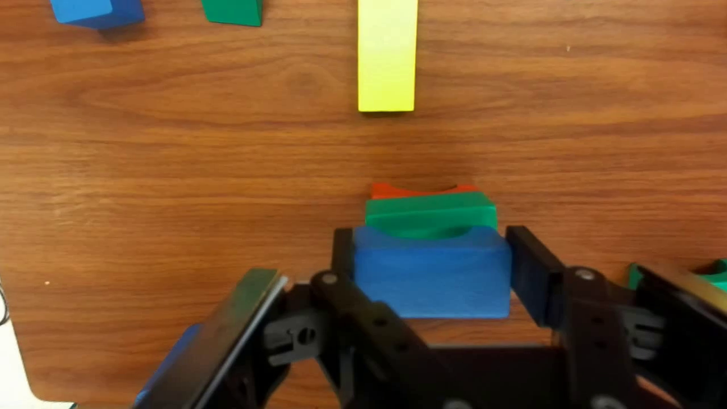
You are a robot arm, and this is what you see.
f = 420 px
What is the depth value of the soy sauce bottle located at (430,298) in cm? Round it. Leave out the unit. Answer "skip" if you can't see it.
skip
Point to a blue block, then give the depth in cm. Answer "skip" if you can't see it.
(434,278), 16 centimeters
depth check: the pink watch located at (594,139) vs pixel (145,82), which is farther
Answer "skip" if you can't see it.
skip
